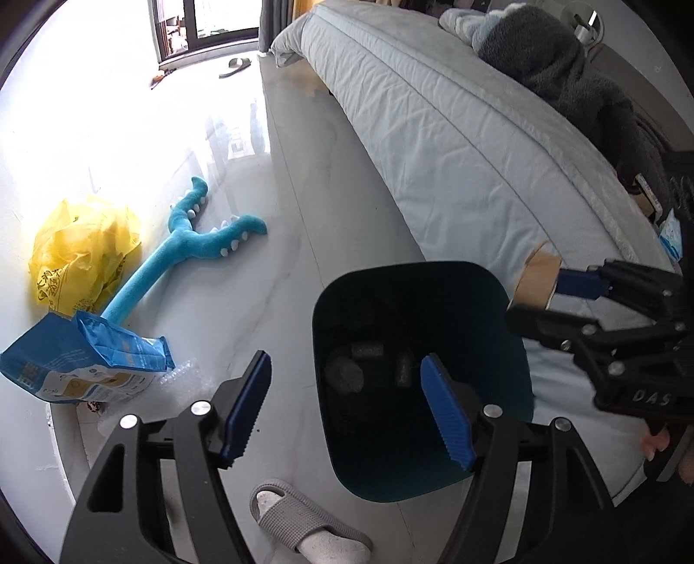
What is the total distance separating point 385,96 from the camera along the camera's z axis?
0.354 metres

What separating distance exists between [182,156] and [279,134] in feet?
1.091

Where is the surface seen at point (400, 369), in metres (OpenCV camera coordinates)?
(0.103, 0.153, 0.473)

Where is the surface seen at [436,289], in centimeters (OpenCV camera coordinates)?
(10.8, 0.2, 30.2)

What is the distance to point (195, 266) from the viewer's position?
1.743ft

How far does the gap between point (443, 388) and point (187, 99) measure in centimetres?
139.8

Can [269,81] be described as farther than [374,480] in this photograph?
Yes

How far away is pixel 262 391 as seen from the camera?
103 mm

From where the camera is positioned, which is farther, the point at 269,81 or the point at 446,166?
the point at 269,81

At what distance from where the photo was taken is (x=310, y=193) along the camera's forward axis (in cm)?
65.0

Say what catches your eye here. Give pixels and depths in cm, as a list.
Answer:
- dark teal plastic bin [512, 347]: 25.5 cm

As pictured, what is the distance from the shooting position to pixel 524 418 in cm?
21.5

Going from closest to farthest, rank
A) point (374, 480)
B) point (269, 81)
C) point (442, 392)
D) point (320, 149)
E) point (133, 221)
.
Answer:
point (442, 392) < point (374, 480) < point (133, 221) < point (320, 149) < point (269, 81)

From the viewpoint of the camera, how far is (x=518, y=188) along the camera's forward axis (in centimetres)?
21.1

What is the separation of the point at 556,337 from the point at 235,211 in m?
0.661

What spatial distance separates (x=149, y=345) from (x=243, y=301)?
216mm

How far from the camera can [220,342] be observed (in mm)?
475

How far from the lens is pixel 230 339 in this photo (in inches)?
18.92
